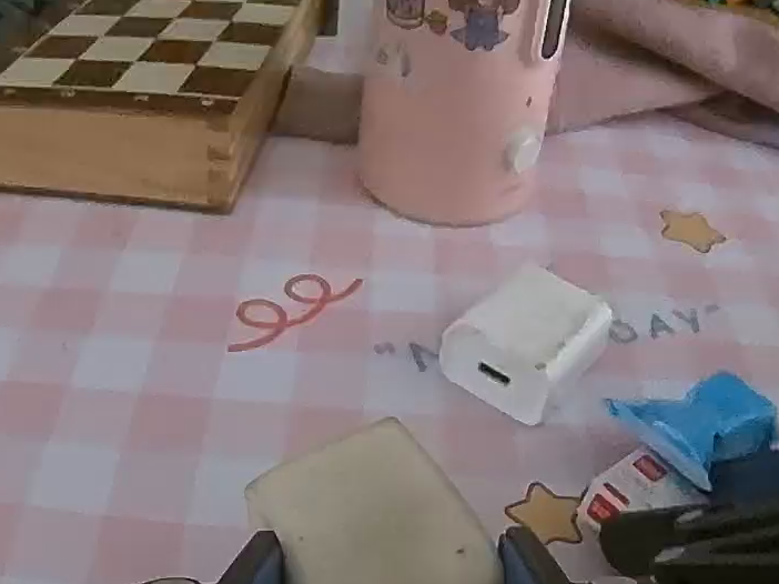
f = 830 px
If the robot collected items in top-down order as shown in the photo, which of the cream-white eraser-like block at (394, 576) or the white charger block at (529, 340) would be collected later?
the cream-white eraser-like block
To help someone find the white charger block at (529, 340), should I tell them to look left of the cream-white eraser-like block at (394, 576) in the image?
no
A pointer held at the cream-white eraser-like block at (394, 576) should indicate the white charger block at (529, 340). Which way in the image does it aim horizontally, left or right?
right
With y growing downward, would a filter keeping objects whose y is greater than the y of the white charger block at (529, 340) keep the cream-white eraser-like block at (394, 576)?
yes
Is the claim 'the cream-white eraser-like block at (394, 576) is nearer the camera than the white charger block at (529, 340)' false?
no
